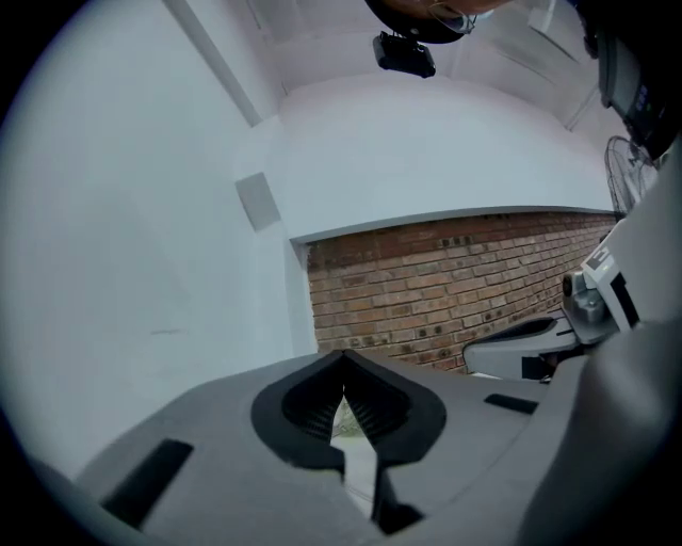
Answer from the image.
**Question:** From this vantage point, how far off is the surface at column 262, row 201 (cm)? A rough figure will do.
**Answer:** 62 cm.

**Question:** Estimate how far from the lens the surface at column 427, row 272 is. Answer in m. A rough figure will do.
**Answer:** 0.74 m.

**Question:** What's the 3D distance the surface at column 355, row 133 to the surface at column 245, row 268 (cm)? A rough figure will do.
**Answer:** 95 cm.

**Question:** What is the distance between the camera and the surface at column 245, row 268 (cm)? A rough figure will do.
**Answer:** 59 cm.

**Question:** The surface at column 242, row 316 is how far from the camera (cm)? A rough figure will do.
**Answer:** 53 cm.

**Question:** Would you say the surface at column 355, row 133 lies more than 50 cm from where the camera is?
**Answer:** Yes.

